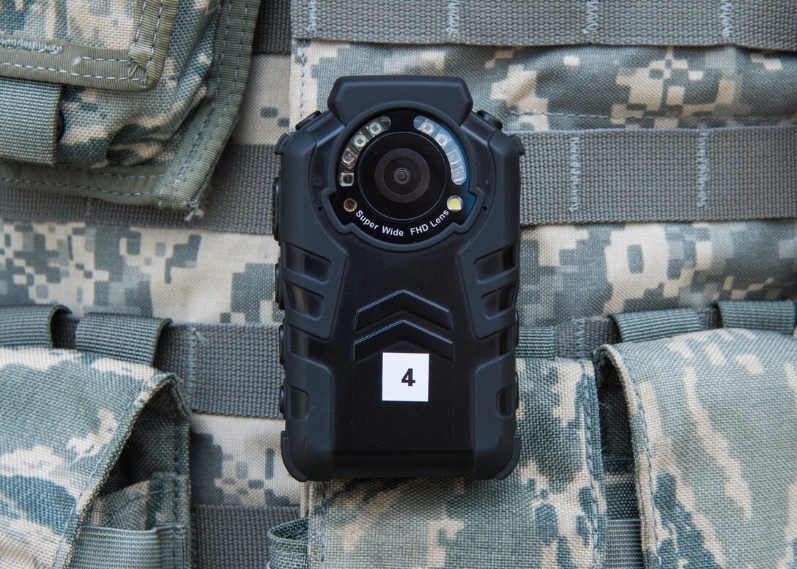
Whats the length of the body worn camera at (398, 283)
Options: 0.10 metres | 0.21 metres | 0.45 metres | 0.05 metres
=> 0.10 metres
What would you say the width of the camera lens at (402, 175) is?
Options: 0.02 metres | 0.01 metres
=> 0.02 metres
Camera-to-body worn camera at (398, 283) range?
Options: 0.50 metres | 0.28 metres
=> 0.28 metres
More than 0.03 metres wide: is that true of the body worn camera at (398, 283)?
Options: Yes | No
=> Yes
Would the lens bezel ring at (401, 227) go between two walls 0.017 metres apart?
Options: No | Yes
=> No
